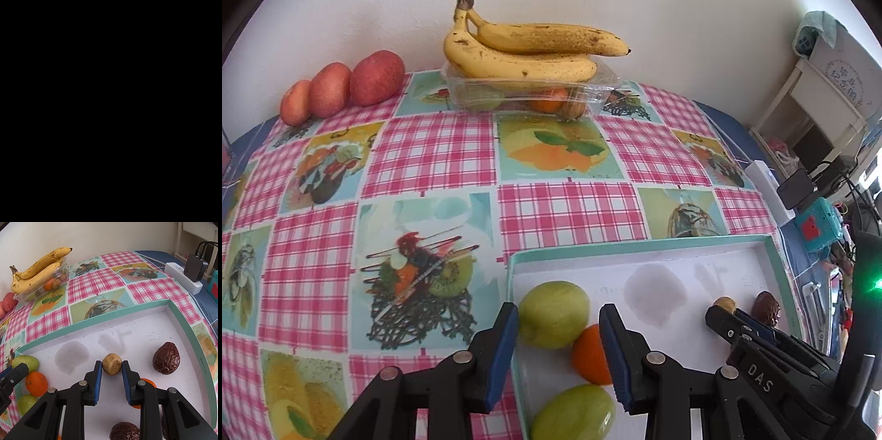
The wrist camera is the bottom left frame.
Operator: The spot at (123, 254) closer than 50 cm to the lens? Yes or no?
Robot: yes
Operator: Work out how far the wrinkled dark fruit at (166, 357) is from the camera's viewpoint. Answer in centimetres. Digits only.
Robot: 9.6
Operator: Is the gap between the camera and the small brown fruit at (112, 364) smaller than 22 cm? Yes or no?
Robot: yes
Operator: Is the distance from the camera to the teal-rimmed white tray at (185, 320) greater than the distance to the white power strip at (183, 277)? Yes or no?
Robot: no
